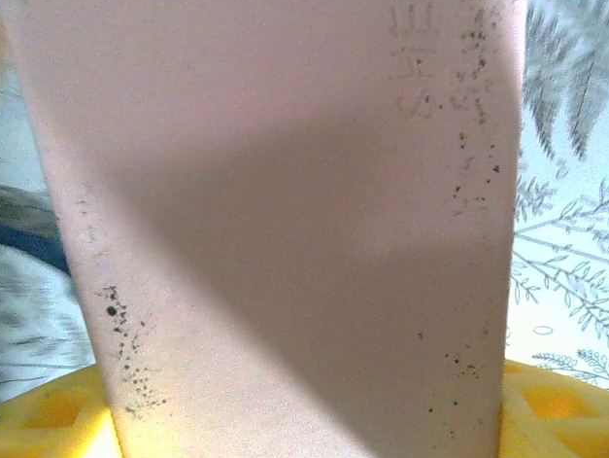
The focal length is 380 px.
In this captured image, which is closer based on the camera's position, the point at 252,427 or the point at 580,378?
the point at 252,427

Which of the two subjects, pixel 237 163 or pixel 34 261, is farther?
pixel 34 261

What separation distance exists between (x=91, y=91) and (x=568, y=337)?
193mm

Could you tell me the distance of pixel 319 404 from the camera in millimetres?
60

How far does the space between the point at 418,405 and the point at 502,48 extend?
2.11 inches

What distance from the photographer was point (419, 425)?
0.061 meters

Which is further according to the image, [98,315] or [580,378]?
[580,378]

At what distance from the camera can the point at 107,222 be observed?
5.3 cm

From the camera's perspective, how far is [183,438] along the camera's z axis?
0.196ft

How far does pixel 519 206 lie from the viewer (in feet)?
0.529

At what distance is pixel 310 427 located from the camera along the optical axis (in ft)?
0.201

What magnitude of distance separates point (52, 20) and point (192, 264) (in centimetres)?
3.6

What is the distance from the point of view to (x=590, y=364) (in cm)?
16.2

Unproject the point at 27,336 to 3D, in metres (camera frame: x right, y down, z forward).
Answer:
(-0.139, 0.054, 0.189)

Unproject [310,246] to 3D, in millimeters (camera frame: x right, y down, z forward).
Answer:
(1, 2, 54)

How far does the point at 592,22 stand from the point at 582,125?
4.2 cm

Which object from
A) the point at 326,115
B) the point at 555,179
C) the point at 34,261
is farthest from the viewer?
the point at 34,261

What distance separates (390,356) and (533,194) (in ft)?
0.450

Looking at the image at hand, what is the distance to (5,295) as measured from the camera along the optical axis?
189 mm

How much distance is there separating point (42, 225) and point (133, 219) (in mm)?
168

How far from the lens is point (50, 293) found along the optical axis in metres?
0.186

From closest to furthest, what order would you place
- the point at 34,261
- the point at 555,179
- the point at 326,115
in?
the point at 326,115, the point at 555,179, the point at 34,261

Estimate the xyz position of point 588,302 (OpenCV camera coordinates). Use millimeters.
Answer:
(122, 32, 160)
